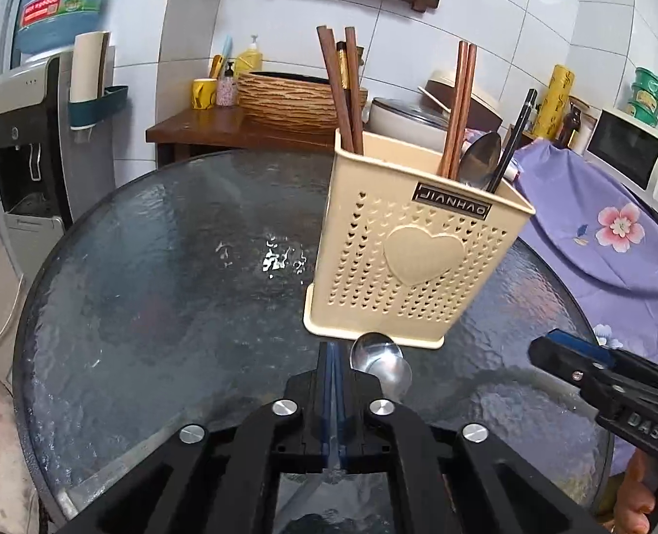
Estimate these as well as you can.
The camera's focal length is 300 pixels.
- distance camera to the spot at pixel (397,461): 6.1 centimetres.
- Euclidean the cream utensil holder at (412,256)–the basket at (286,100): 63.1 centimetres.
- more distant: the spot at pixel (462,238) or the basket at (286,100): The basket at (286,100).
